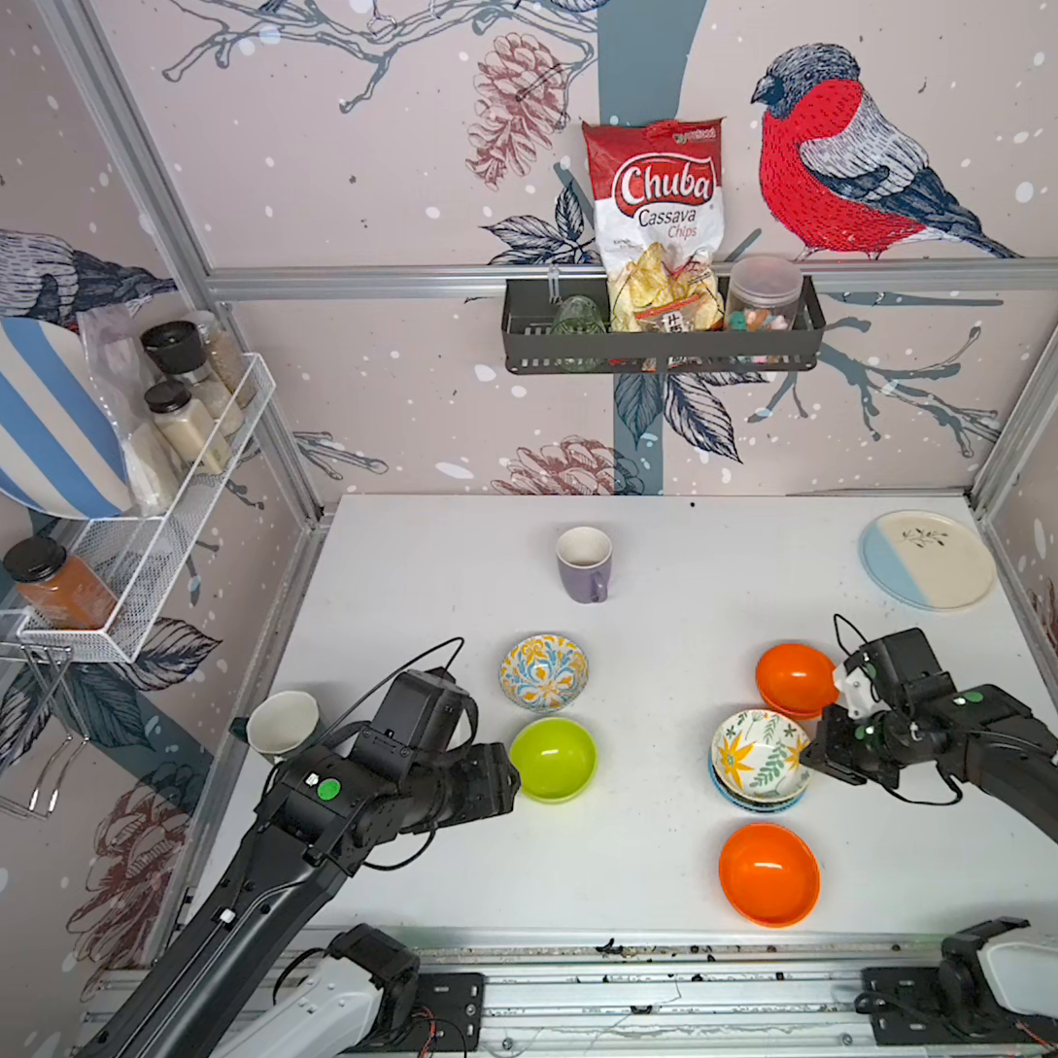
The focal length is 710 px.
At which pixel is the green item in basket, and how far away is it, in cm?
(568, 321), 93.4 cm
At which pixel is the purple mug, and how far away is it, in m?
(584, 553), 1.101 m
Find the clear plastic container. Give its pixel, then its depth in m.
(765, 289), 0.830 m
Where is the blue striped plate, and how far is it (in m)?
(26, 398), 0.681 m
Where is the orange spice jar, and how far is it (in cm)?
(53, 590), 62.2 cm
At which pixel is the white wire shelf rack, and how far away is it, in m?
(129, 552), 0.757 m
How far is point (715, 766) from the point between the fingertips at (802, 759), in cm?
10.6
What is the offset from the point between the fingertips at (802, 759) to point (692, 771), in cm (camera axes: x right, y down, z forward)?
-12.3, 3.8, 7.5
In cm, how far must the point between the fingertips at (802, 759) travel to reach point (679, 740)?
17.1
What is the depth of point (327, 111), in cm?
81.8
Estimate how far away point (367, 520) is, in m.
1.233
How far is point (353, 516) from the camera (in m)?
1.235
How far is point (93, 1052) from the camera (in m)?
0.401
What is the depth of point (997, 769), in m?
0.569
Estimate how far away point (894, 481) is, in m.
1.274
